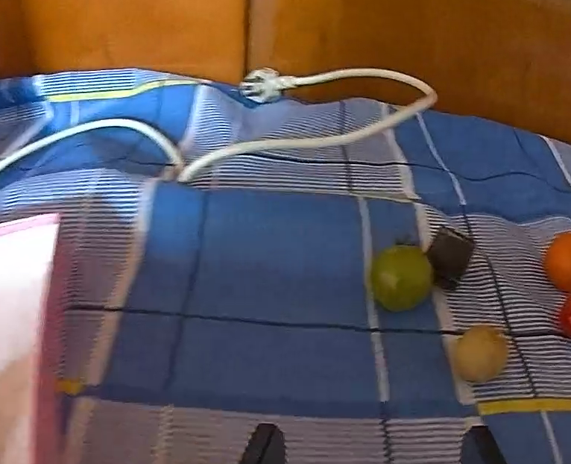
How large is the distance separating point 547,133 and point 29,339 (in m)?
0.503

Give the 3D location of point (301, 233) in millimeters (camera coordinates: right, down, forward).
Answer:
(9, 1, 265)

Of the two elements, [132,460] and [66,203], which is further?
[66,203]

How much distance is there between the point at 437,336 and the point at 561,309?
78 mm

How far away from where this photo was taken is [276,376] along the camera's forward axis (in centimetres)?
19.5

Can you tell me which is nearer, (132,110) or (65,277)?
(65,277)

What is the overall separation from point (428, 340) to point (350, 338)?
0.131 feet

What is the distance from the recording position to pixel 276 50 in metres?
0.407

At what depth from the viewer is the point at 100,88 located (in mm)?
402

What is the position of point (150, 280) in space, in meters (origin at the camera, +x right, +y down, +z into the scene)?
(-0.073, 0.023, 0.238)

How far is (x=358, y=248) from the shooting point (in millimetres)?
259

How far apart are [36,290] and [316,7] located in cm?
32.1

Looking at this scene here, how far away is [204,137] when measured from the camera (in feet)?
1.184

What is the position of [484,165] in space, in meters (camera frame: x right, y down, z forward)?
(0.162, -0.060, 0.354)

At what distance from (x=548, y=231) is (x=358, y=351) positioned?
0.181 metres

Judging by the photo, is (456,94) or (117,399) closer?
(117,399)

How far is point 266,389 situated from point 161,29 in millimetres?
347

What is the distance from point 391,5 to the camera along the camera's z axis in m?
0.376

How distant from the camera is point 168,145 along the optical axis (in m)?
0.344

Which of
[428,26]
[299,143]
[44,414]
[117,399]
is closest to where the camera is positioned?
[44,414]

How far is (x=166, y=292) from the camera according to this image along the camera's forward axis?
23.1 centimetres

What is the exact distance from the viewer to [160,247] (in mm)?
255

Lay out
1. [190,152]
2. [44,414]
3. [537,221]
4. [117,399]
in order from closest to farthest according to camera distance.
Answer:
1. [44,414]
2. [117,399]
3. [537,221]
4. [190,152]
